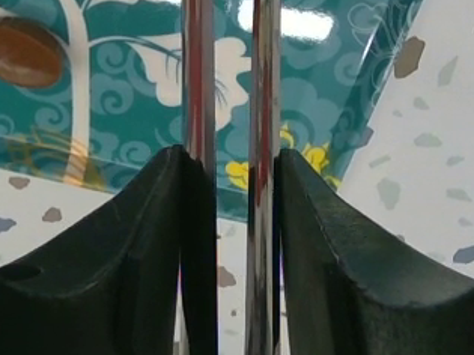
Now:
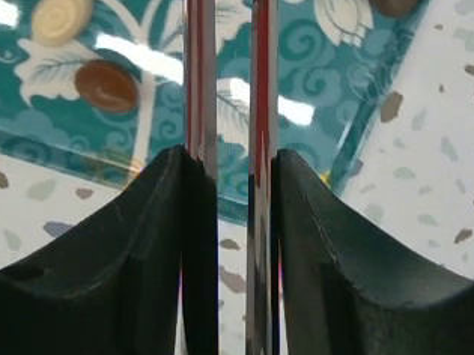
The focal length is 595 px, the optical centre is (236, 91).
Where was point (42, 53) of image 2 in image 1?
out of view
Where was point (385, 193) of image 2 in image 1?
[403, 166]
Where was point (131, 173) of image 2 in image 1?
[73, 158]
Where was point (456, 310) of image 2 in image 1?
on the gripper
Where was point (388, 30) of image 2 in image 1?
out of view
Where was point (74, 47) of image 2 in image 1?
out of view
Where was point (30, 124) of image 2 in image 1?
out of view
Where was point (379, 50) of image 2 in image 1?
out of view
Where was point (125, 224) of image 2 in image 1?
on the gripper
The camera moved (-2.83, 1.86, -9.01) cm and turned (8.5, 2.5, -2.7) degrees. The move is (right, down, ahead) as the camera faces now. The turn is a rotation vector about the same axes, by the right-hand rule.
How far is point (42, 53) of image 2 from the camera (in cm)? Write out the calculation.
In image 1: out of view, so can't triangulate
Estimated depth ≈ 33.4 cm
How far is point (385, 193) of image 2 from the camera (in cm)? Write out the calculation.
In image 1: (403, 166)
Lens distortion: small
Without the rotation = (403, 166) rotated by (-8.5, -2.5, 2.7) degrees = (374, 264)
Parallax in y = 264 - 193 = 71 px
Pixels from centre = 264 - 91 = 173 px
Depth = (focal length * move down - pixels from centre * move ahead) / parallax = (595 * 1.86 - 173 * (-9.01)) / 71 = (1106.7 - (-1558.73)) / 71 = 2665.43 / 71 = 37.5 cm
